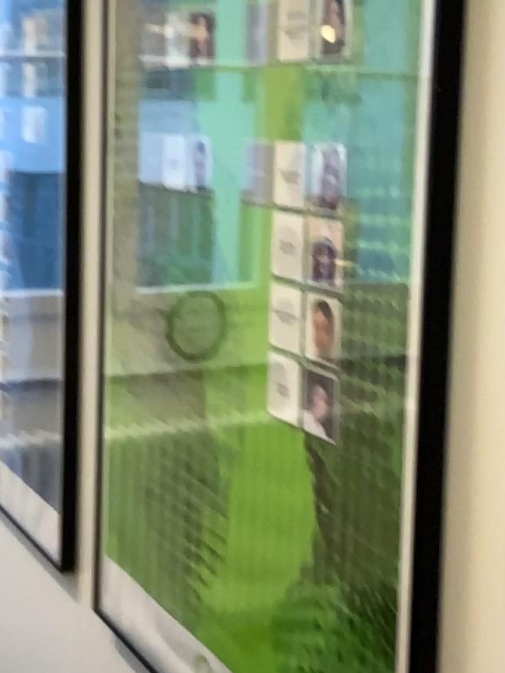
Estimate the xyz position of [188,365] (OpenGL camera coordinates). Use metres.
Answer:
(-0.09, -0.04, -1.71)

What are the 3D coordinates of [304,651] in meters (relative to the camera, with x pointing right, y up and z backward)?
(0.06, -0.36, -1.46)

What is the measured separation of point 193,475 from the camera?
67.5 inches

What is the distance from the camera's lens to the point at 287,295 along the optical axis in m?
1.43

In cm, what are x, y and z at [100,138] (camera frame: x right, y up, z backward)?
(-23, 30, -189)

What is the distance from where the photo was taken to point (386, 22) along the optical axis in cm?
122

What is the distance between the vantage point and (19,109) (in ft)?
7.73

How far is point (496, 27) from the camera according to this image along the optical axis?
44.2 inches

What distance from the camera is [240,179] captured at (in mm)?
1531

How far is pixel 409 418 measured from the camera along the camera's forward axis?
1238mm

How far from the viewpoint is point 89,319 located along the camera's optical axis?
1.97 m

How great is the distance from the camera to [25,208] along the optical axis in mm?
2352
